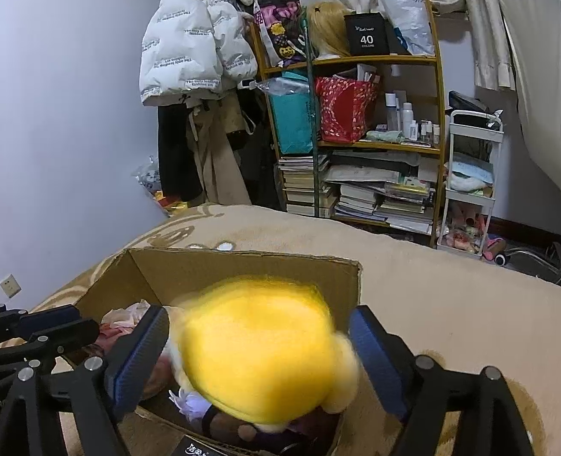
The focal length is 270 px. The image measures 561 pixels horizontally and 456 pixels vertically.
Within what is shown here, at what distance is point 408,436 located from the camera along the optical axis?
0.043 m

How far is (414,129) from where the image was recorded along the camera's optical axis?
0.864 metres

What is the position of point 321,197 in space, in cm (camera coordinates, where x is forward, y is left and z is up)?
(103.6, -16.2, 12.0)

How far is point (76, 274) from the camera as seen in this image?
98.7cm

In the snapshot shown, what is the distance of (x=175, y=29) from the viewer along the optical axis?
2.235 feet

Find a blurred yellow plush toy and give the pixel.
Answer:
[260,352]

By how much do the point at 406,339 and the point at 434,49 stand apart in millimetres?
873

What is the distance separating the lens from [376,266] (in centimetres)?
35.5

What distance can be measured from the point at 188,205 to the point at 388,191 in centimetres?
88.8

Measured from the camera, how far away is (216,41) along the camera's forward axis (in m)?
0.767

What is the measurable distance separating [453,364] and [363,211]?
89.7 cm

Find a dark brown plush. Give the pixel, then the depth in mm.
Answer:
(235,425), 140 mm

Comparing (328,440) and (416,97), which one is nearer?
(328,440)

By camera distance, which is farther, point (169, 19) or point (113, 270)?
point (169, 19)

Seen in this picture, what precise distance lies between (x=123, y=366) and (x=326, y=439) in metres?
0.144

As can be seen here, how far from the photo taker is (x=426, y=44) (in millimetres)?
615

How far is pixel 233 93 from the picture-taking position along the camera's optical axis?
1043mm

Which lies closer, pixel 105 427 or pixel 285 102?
pixel 105 427

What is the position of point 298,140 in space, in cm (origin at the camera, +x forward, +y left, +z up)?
(100.1, -7.3, 34.3)
